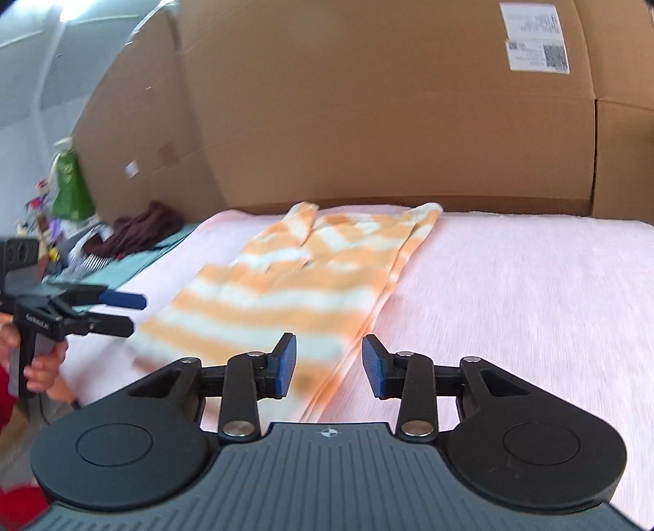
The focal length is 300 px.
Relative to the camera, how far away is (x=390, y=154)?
1.357 feet

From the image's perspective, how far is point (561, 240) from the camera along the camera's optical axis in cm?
29.3

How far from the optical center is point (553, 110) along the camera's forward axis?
0.257 m

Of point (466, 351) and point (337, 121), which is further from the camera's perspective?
point (337, 121)

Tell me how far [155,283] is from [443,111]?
0.531 metres

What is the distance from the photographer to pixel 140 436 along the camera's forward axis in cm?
4.8

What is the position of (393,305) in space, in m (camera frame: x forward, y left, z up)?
(0.284, -0.059, -0.038)

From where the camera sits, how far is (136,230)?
2.238 ft

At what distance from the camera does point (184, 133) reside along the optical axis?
23.15 inches

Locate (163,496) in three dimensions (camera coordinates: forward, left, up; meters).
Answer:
(0.035, 0.029, -0.040)

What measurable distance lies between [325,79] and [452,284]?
0.330 metres

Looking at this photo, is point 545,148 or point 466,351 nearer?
point 466,351

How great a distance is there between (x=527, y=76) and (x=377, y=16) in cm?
20.0

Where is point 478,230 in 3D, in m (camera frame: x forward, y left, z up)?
(0.367, -0.192, 0.046)

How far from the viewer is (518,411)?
5.6 centimetres

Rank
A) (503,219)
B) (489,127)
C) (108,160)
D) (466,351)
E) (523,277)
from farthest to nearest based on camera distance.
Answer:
(108,160) > (503,219) > (489,127) > (523,277) > (466,351)

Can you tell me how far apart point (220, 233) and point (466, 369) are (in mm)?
596

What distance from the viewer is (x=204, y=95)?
19.43 inches

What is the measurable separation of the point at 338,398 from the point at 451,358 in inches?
3.50

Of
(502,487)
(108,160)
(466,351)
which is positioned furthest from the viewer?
(108,160)

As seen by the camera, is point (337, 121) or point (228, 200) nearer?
point (337, 121)

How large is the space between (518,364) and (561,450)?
0.170m

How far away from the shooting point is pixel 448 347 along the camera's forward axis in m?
0.221
